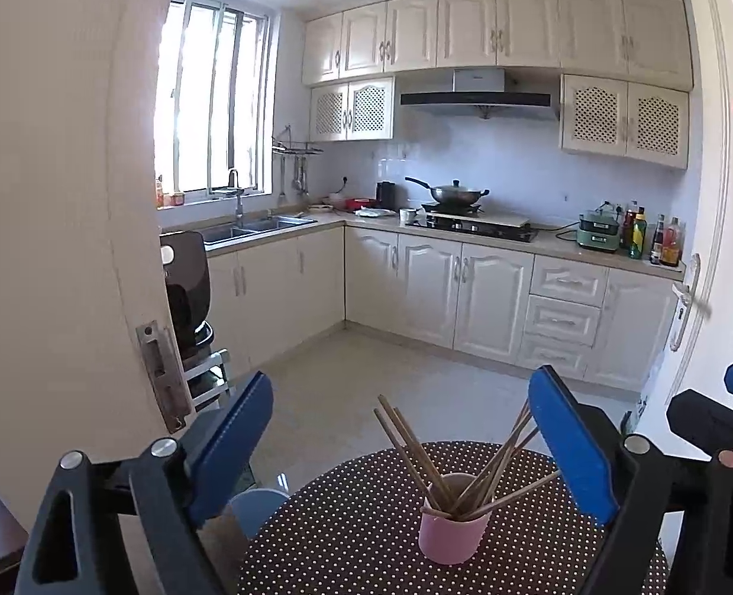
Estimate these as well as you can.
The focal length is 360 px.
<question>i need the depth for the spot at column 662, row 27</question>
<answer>I'd say 3.3 feet.</answer>
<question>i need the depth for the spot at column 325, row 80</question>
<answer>I'd say 7.5 feet.</answer>
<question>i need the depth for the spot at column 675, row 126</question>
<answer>I'd say 4.1 feet.</answer>
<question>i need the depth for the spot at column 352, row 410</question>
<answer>I'd say 5.6 feet.</answer>
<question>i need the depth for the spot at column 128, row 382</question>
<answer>I'd say 1.1 feet.</answer>
